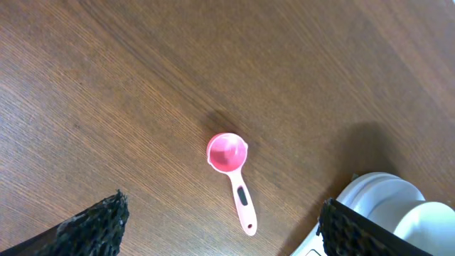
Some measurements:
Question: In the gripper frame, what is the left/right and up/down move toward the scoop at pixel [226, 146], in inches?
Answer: Left 0.1 in; down 2.9 in.

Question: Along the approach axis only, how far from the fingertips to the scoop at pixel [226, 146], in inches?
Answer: Approx. 6.9 in.

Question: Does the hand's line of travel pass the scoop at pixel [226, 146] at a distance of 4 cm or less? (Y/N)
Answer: N

